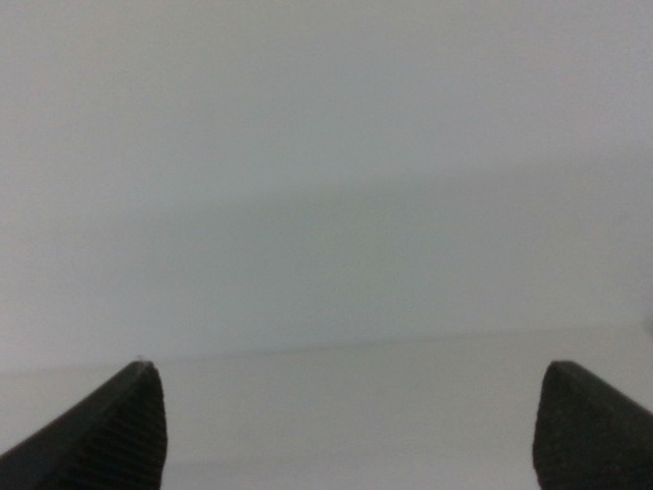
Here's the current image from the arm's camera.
1. Range to the surface at (463, 238), in millimetres? Roughly is fine.
About 623 mm
2. how far away is the surface at (23, 255) from the camera in this shot
Measure in millimetres. Roughly is fine.
About 651 mm
3. Give me the direct distance from the surface at (26, 312) to the surface at (189, 153). Measure in millimetres. Roughly is fine.
About 269 mm
4. Does the surface at (293, 306) sit beyond the 1000 mm mark from the camera?
No
5. What's the distance to the surface at (189, 153) from the camera position, in millimetres? Roughly is fine.
About 594 mm
6. So how far is the surface at (238, 150) from the surface at (23, 255), in millimetres? Roughly is fine.
About 264 mm
7. Tell me the distance from the viewpoint to the surface at (26, 312). Measure in millimetres. Roughly is fine.
About 677 mm
8. What depth does the camera see the surface at (238, 150) at, in millimetres? Roughly is fine.
About 592 mm
